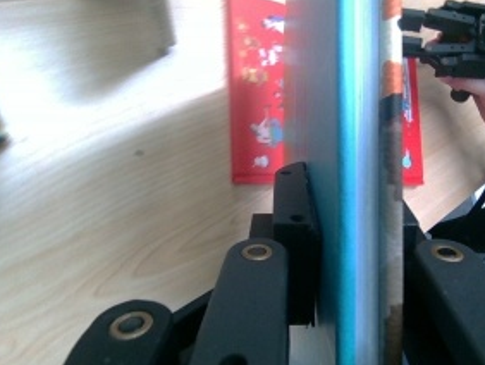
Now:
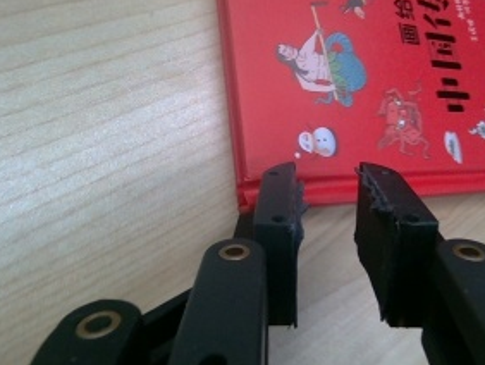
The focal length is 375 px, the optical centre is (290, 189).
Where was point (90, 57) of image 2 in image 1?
[185, 125]
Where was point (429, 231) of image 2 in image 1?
on the gripper
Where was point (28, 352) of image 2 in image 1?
[166, 220]
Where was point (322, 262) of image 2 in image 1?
[258, 204]
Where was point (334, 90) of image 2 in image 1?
[269, 142]
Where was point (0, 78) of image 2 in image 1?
[159, 132]
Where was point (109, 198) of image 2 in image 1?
[189, 175]
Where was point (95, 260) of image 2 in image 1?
[185, 195]
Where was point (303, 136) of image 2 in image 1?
[256, 159]
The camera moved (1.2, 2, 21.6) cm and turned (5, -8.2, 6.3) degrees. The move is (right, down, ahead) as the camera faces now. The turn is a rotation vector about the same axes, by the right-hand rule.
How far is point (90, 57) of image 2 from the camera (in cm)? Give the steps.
Same point in image 1: (185, 125)
Lens distortion: small
Without the rotation = (185, 125) rotated by (-5, 8.2, -6.3) degrees = (237, 168)
Shift in x = 237 - 90 = 147 px
Pixels from centre = 237 - 290 = -53 px
Depth = (focal length * move right - pixels from centre * move ahead) / shift = (375 * 1.2 - (-53) * 21.6) / 147 = (450 - (-1144.8)) / 147 = 1594.8 / 147 = 10.8 cm
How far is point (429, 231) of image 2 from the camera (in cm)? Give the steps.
Same point in image 1: it moves with the camera, so can't triangulate
Depth ~ 7.2 cm
